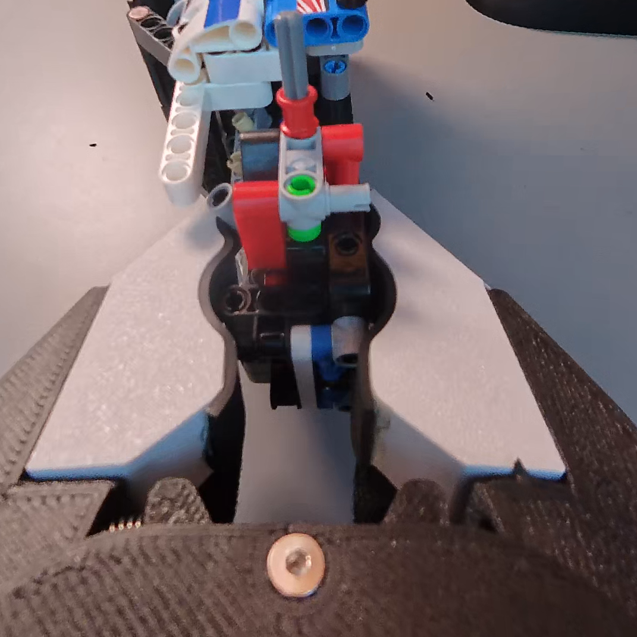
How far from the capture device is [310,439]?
0.570 ft

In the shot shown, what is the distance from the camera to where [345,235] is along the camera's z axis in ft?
0.317

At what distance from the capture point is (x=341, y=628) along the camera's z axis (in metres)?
0.052

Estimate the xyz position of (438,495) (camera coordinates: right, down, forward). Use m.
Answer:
(0.015, 0.021, 0.065)

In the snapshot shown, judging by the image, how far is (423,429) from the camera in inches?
2.84

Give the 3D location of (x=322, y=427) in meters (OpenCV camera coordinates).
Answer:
(0.001, 0.036, 0.176)

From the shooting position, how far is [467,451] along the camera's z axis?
7.1cm

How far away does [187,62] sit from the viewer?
0.103 meters

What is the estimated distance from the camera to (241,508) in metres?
0.163

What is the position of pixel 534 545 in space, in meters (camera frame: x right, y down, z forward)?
(0.025, 0.025, 0.062)

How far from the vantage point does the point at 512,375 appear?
8.1cm

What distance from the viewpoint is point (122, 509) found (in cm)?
6.8
